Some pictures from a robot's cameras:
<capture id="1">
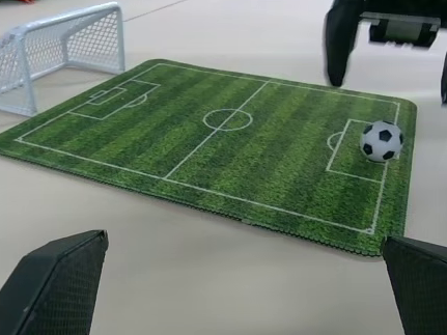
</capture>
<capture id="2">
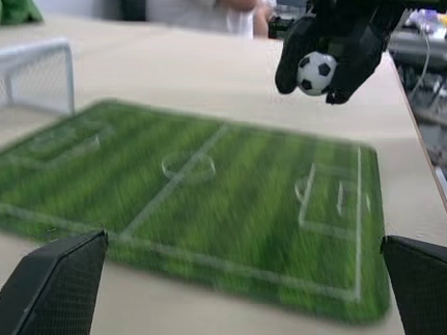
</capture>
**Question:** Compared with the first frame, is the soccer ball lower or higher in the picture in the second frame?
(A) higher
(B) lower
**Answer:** A

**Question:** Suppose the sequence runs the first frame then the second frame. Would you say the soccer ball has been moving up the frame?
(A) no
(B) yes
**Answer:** B

